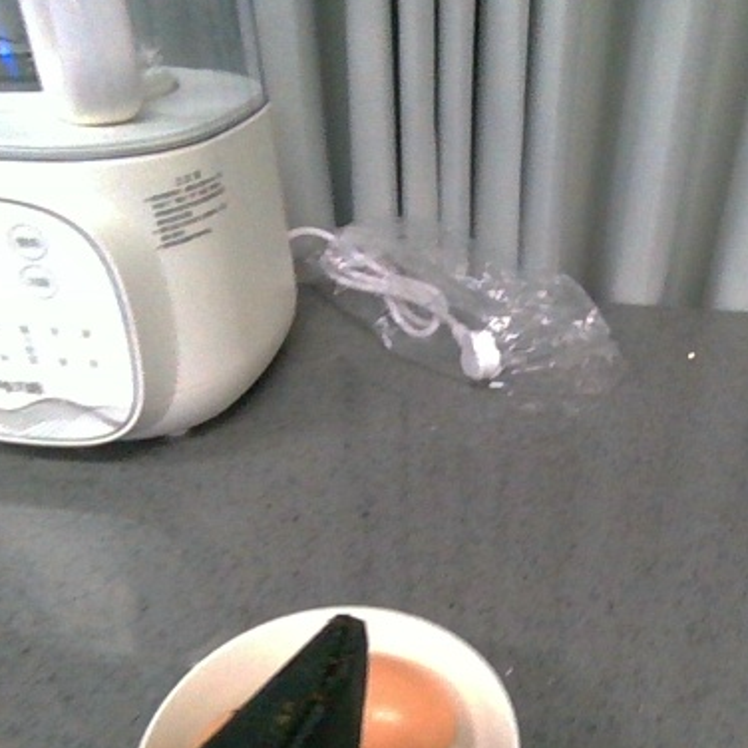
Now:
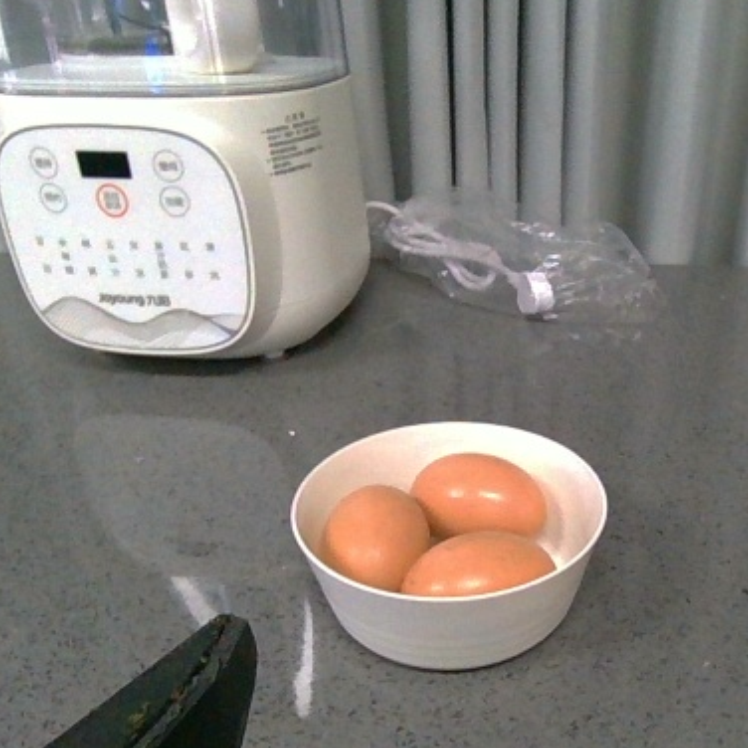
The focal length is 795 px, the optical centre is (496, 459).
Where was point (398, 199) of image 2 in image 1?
[336, 223]
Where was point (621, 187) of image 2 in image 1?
[586, 216]
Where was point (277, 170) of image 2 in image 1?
[167, 241]
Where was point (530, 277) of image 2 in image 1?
[475, 340]
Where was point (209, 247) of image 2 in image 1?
[85, 334]
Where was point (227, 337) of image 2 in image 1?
[113, 429]
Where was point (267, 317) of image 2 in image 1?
[161, 405]
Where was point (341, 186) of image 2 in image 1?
[253, 243]
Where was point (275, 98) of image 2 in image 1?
[163, 158]
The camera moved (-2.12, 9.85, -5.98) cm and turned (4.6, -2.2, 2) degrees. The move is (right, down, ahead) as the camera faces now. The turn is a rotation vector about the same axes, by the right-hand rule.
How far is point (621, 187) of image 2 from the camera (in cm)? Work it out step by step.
Match in image 1: (586, 216)
Lens distortion: small
Without the rotation = (586, 216) rotated by (-4.6, 2.2, -2) degrees = (608, 280)
Parallax in y = 280 - 187 = 93 px
Pixels from centre = 280 - 459 = -179 px
Depth = (focal length * move down - pixels from centre * move ahead) / parallax = (795 * 9.85 - (-179) * (-5.98)) / 93 = (7830.75 - 1070.42) / 93 = 6760.33 / 93 = 72.7 cm
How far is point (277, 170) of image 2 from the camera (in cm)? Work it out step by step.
Match in image 1: (167, 241)
Lens distortion: small
Without the rotation = (167, 241) rotated by (-4.6, 2.2, -2) degrees = (202, 322)
Parallax in y = 322 - 170 = 152 px
Pixels from centre = 322 - 459 = -137 px
Depth = (focal length * move down - pixels from centre * move ahead) / parallax = (795 * 9.85 - (-137) * (-5.98)) / 152 = (7830.75 - 819.26) / 152 = 7011.49 / 152 = 46.1 cm
